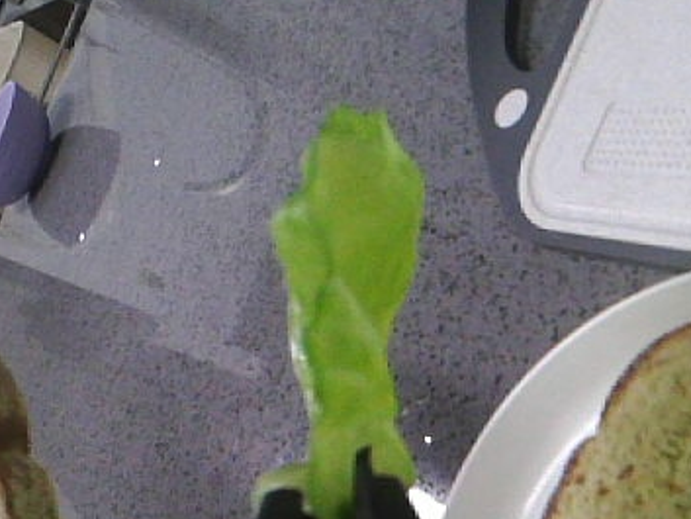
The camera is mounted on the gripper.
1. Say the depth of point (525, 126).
35.5 centimetres
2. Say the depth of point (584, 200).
31.6 centimetres
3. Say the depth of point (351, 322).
12.1 centimetres
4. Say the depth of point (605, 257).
30.0 centimetres
